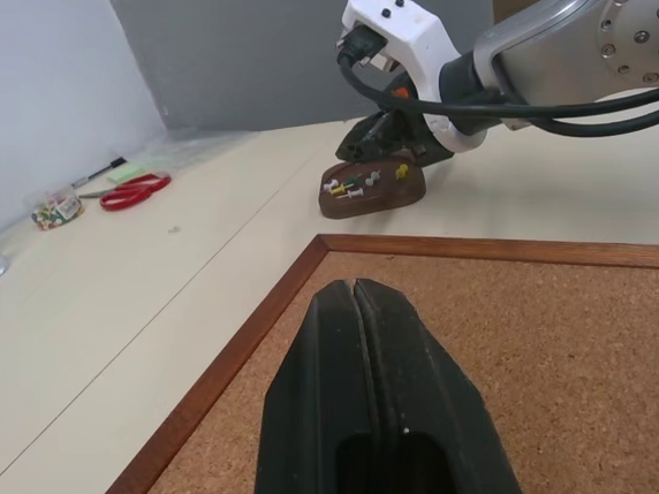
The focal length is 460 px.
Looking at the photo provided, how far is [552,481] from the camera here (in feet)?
0.483

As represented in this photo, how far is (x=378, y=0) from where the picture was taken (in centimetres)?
27.3

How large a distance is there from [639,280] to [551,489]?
0.117 metres

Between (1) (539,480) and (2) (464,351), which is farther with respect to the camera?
(2) (464,351)

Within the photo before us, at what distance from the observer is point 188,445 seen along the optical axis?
19.7cm

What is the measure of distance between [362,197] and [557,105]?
16.1cm

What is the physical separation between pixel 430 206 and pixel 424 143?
5.7 centimetres

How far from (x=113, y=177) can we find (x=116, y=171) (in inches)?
1.40

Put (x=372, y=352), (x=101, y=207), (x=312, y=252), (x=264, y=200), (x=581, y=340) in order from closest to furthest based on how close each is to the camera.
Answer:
(x=372, y=352), (x=581, y=340), (x=312, y=252), (x=264, y=200), (x=101, y=207)

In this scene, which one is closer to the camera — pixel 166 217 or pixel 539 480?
pixel 539 480

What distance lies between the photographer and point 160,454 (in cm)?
19.5

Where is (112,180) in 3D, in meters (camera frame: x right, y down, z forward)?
(-0.319, -0.098, 0.657)

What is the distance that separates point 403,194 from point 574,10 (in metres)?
0.171

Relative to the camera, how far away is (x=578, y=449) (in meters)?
0.154

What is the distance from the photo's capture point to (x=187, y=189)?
0.545 metres

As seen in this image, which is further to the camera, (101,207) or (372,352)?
(101,207)

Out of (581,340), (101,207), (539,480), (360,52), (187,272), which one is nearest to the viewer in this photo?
(539,480)

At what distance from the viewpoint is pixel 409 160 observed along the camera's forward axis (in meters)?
0.392

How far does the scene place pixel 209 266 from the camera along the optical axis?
1.180 feet

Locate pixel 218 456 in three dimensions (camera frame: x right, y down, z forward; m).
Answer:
(-0.047, 0.089, 0.188)

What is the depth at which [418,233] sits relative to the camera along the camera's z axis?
325 mm

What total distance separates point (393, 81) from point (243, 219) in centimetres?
19.4

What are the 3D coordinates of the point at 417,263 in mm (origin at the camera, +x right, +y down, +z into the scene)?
(52, 10, 271)
